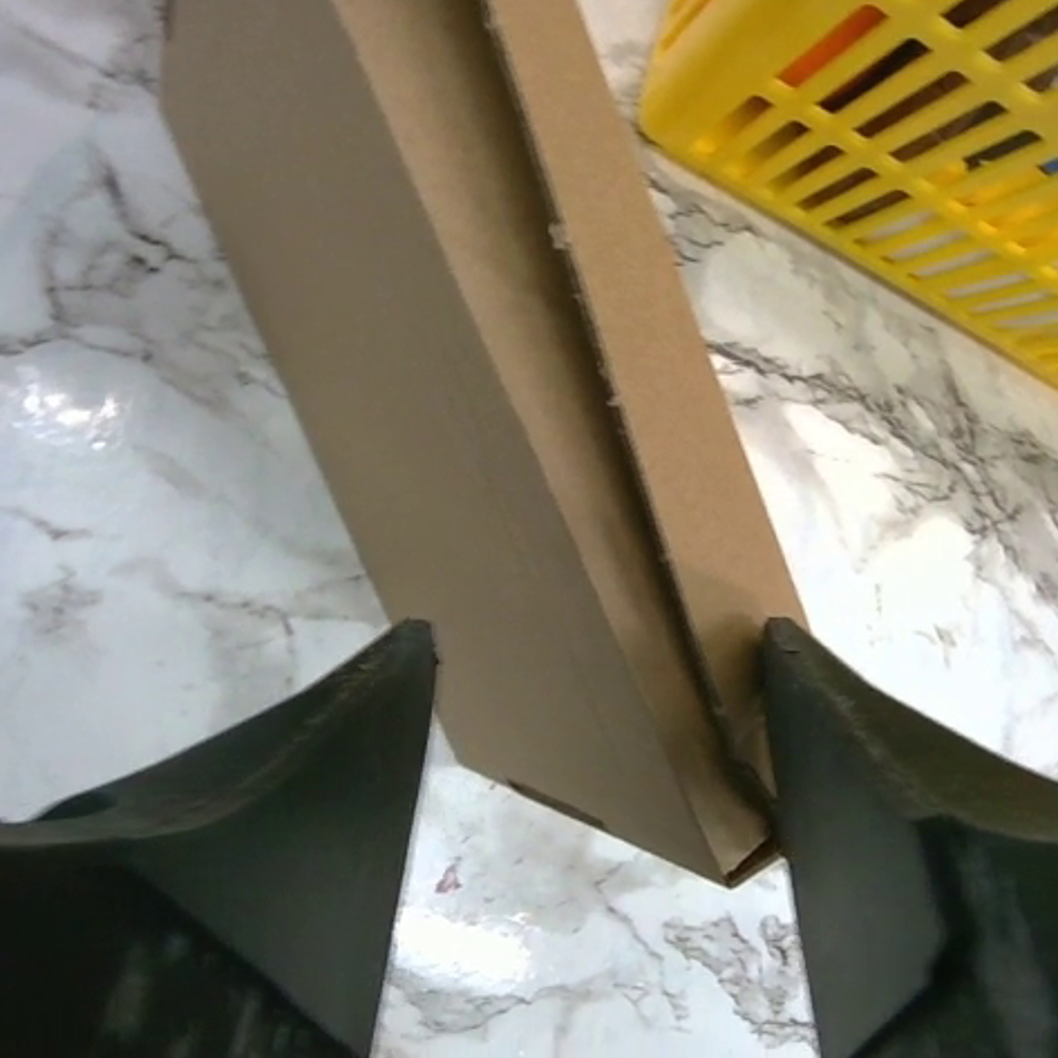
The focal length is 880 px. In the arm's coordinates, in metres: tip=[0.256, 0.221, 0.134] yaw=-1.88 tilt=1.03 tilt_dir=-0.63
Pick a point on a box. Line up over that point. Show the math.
Box: at (417, 180)
Where the gripper would land: (594, 641)
Gap right in the image ≈ -0.034 m
Gap up in the image ≈ 0.070 m
Image right, in the arm's axes = (cos(yaw), sin(yaw)) = (cos(-1.88), sin(-1.88)) = (-0.304, -0.953)
Image up, in the arm's axes = (-sin(yaw), cos(yaw)) = (0.953, -0.304)
Move = gap right × image right + gap up × image up = -0.034 × (-0.304, -0.953) + 0.070 × (0.953, -0.304) = (0.077, 0.011) m
Target = tip + move = (0.256, 0.221) + (0.077, 0.011) = (0.333, 0.232) m
Length of the move = √(0.077² + 0.011²) = 0.078 m
Lined up to begin with (within 0.02 m)? 0.078 ≥ 0.02, so no
